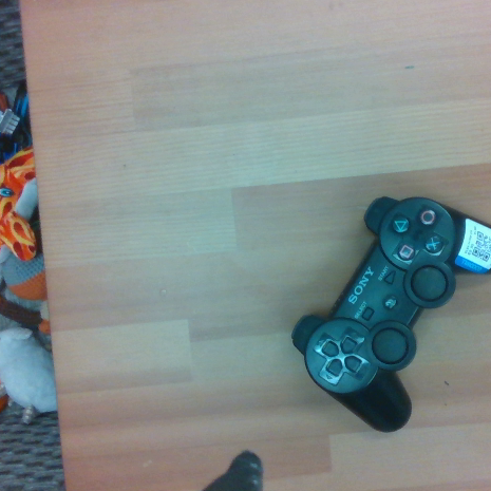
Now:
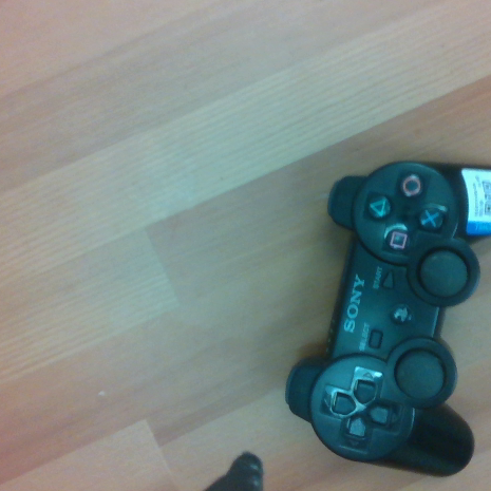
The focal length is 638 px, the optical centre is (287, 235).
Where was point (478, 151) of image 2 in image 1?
[484, 213]
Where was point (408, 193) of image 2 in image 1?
[423, 221]
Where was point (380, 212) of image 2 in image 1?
[400, 229]
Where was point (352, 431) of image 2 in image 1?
[331, 369]
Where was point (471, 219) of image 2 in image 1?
[461, 254]
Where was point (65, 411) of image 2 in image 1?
[134, 296]
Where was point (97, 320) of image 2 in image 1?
[177, 241]
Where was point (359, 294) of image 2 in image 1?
[367, 280]
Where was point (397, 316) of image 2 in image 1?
[388, 303]
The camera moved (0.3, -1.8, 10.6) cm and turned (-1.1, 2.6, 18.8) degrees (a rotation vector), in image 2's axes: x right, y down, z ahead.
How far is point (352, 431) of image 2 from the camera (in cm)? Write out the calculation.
In image 1: (331, 369)
Lens distortion: small
Corrected for the turn = (331, 369) rotated by (1.1, -2.6, -18.8) degrees = (341, 340)
Disparity in y = 340 − 431 = -91 px
Pixels from centre = 340 − 235 = 105 px
Depth = (focal length × move down − pixels from centre × move ahead) / disparity = (638 × (-1.8) − 105 × 10.6) / (-91) = (-1148.4 − 1113) / (-91) = -2261.4 / (-91) = 24.9 cm
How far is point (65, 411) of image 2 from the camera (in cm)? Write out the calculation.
In image 1: (134, 296)
Lens distortion: small
Corrected for the turn = (134, 296) rotated by (1.1, -2.6, -18.8) degrees = (130, 336)
Disparity in y = 336 − 411 = -75 px
Pixels from centre = 336 − 235 = 101 px
Depth = (focal length × move down − pixels from centre × move ahead) / disparity = (638 × (-1.8) − 101 × 10.6) / (-75) = (-1148.4 − 1070.6) / (-75) = -2219 / (-75) = 29.6 cm
